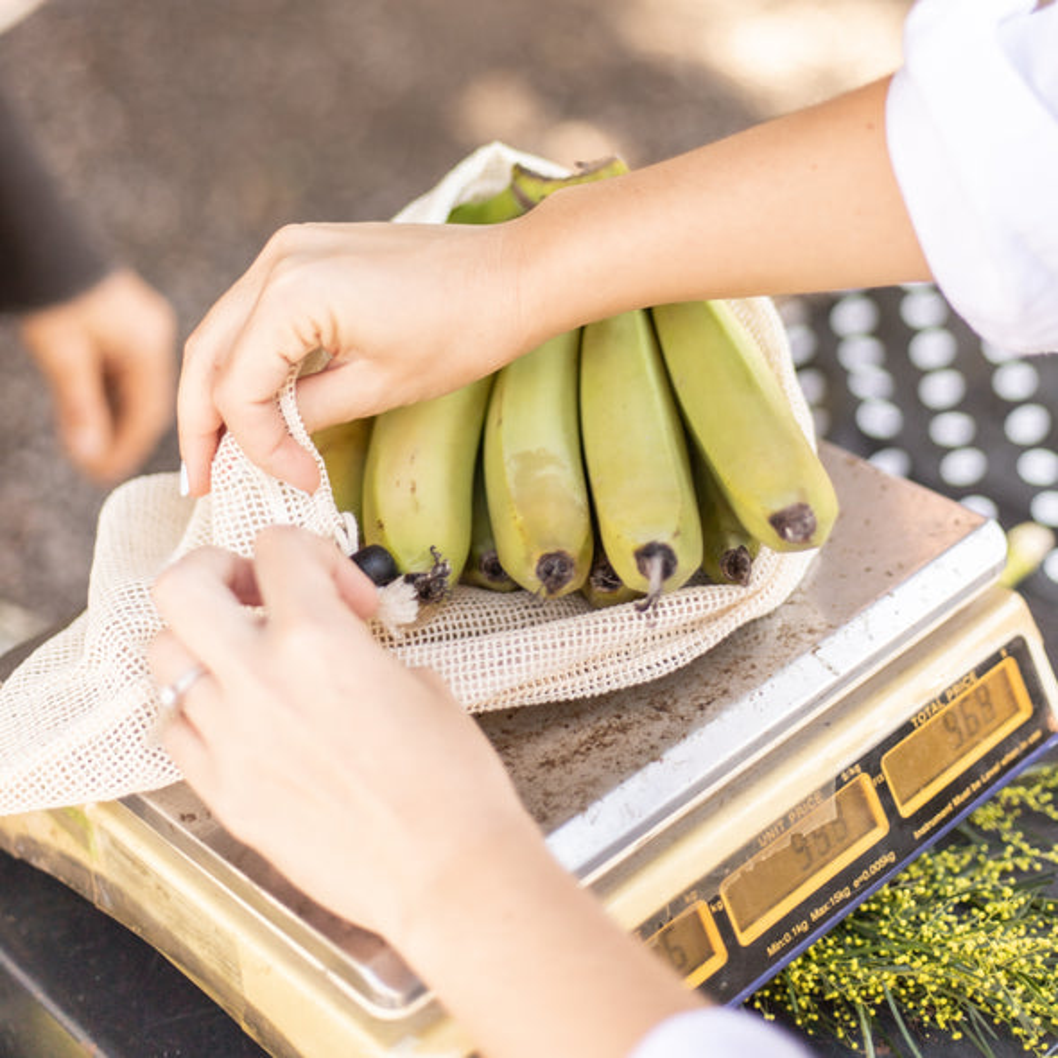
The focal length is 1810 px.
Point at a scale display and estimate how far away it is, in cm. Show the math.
Pixel: (804, 858)
Edges: (730, 919), (877, 795)
Size in the image = √((877 − 730)² + (919 − 795)²) = 192 px
Actual size ≈ 6.2 cm
Depth = focal length × actual size ÷ size in the image = 1810 × 6.2 ÷ 192 = 58.4 cm
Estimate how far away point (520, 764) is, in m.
0.594
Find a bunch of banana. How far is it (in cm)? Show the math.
Pixel: (592, 456)
Edges: (330, 477), (804, 438)
Size in the image = √((804 − 330)² + (477 − 438)²) = 476 px
Actual size ≈ 16.2 cm
Depth = focal length × actual size ÷ size in the image = 1810 × 16.2 ÷ 476 = 61.6 cm
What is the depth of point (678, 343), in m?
0.641
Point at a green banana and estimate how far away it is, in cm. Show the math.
Pixel: (639, 458)
Edges: (614, 318), (653, 605)
Size in the image = √((653 − 614)² + (605 − 318)²) = 290 px
Actual size ≈ 9.7 cm
Depth = focal length × actual size ÷ size in the image = 1810 × 9.7 ÷ 290 = 60.5 cm
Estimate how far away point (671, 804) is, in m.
0.569
